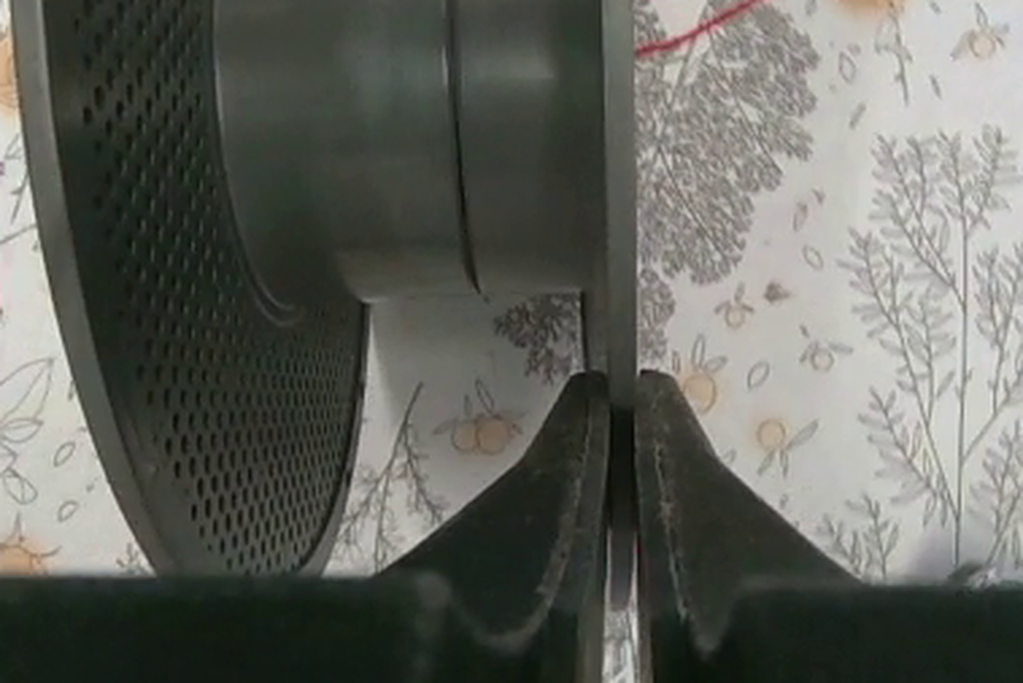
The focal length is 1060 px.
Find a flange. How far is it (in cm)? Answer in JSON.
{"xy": [314, 101], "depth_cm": 17.5}
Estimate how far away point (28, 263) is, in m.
0.298
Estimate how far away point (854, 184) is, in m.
0.319
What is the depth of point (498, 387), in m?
0.303
